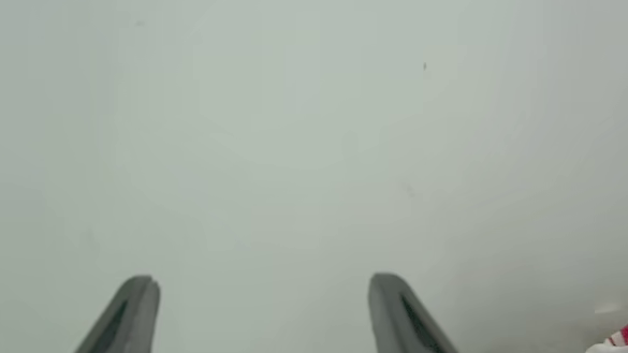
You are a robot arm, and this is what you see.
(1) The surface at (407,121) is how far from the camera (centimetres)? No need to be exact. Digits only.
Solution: 72
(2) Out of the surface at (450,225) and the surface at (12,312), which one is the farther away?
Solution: surface at (450,225)
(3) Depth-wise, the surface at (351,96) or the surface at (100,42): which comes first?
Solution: surface at (100,42)
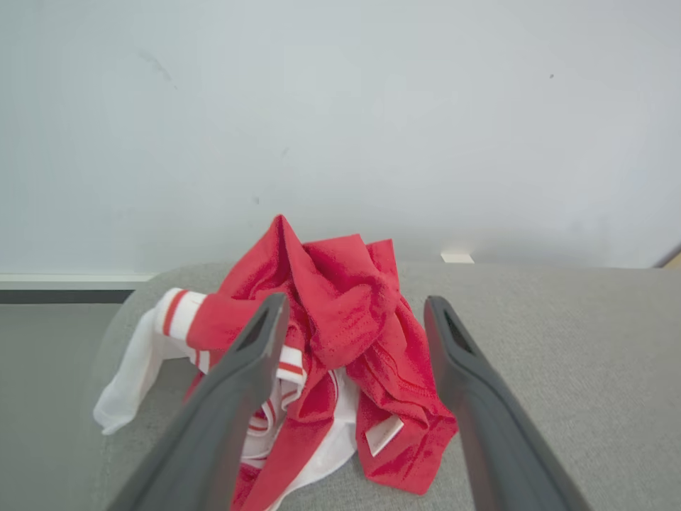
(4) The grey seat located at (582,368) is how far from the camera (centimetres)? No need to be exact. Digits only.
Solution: 32
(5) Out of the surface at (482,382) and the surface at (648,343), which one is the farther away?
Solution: surface at (648,343)
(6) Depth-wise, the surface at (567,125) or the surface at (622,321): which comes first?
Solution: surface at (622,321)
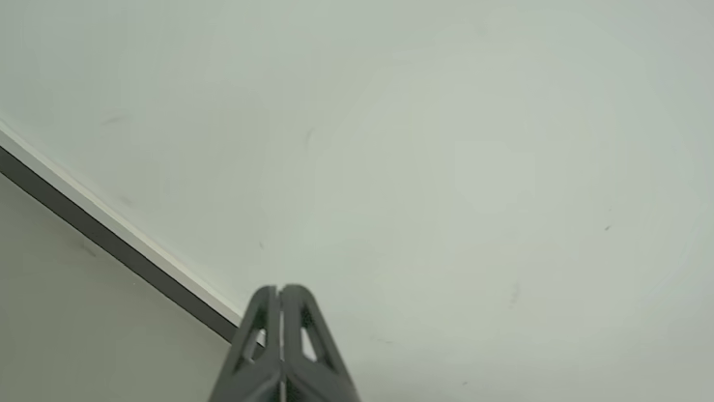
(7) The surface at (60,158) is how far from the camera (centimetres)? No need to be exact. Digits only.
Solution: 63
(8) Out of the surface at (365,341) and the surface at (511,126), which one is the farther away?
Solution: surface at (365,341)
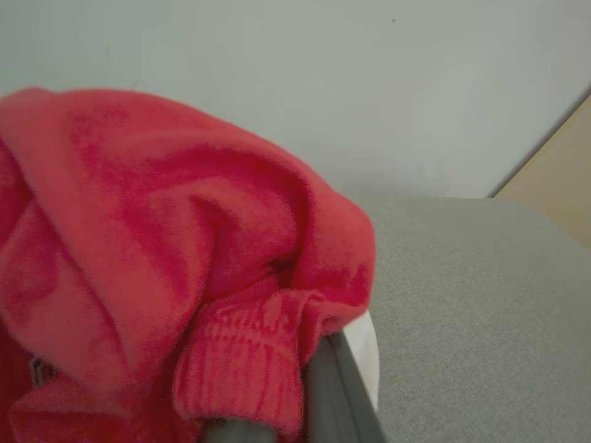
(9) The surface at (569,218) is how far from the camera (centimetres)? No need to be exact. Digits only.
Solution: 77
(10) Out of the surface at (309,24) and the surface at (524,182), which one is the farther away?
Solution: surface at (524,182)
